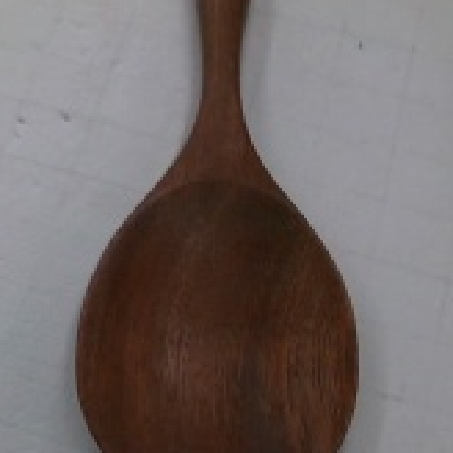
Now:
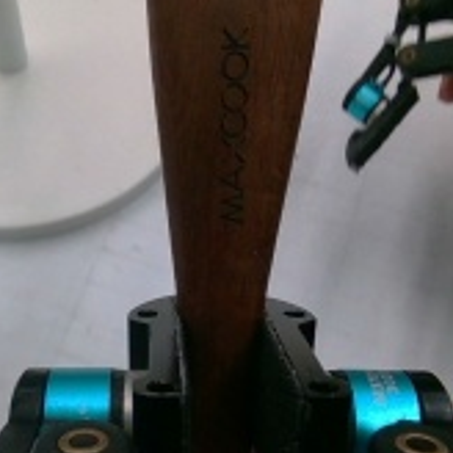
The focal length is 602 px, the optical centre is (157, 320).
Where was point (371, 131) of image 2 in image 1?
moved
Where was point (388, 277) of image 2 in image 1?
out of view
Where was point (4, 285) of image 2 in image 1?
out of view
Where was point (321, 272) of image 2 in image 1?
out of view
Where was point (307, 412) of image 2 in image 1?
on the gripper
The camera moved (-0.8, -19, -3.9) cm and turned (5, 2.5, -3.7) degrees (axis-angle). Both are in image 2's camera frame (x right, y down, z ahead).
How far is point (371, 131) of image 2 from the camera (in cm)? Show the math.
Match in image 1: it moved, so can't triangulate
Depth ≈ 25.4 cm
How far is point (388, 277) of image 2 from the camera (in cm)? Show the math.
Match in image 1: out of view, so can't triangulate
Depth ≈ 31.3 cm
